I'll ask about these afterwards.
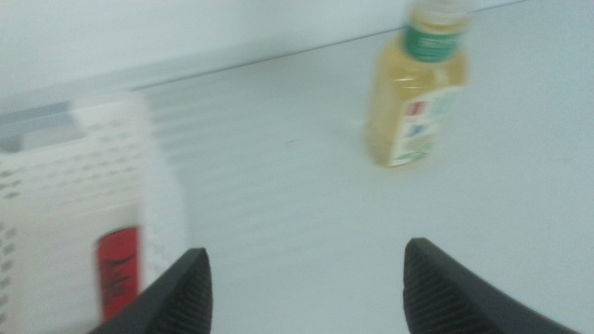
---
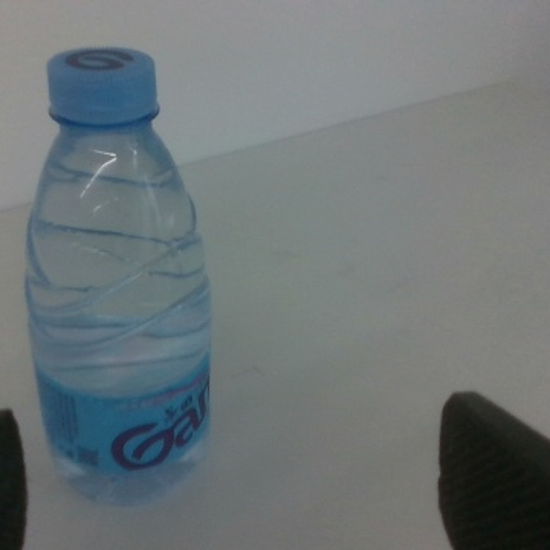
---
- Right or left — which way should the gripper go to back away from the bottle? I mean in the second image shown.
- Right
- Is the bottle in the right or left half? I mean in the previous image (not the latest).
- Right
